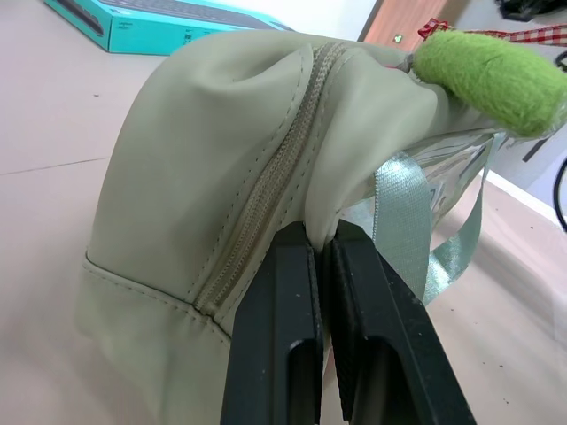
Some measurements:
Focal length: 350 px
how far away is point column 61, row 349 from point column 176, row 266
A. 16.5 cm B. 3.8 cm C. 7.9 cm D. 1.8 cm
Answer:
C
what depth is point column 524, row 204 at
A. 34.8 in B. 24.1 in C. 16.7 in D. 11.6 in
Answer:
B
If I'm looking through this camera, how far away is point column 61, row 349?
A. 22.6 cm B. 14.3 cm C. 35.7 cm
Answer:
B
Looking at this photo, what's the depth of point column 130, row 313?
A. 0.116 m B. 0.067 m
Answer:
A
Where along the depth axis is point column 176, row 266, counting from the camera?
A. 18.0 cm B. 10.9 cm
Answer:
B
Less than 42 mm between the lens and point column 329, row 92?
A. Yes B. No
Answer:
B
